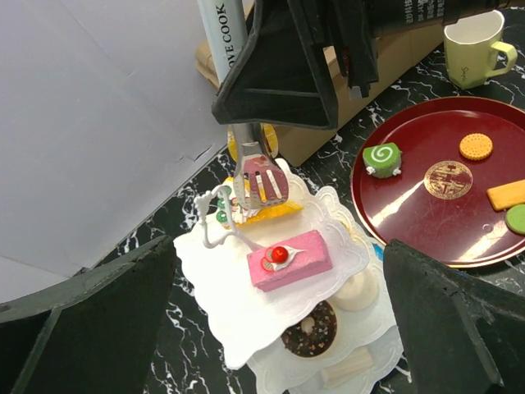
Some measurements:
Answer up or down. In the frame, which way is the chocolate donut at (308, 336) from the pink cake at (306, 263)?
Down

Looking across the image horizontally, which side of the chocolate donut at (308, 336) are the gripper fingers on?
Left

To withdraw sideways from the pink cake at (306, 263), should the gripper move to the left or to the right?
Left

